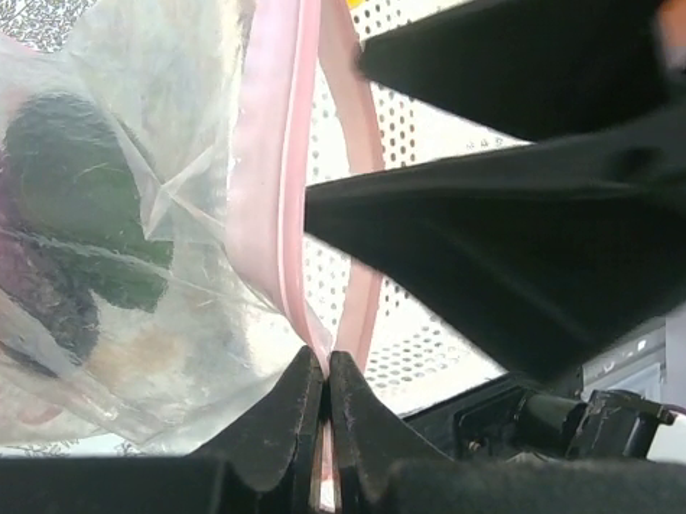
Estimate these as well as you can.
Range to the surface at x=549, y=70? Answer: 18.4 cm.
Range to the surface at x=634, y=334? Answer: 12.9 cm.
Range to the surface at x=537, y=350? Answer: 14.3 cm.
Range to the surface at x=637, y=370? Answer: 71.9 cm.
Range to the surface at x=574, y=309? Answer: 13.5 cm.
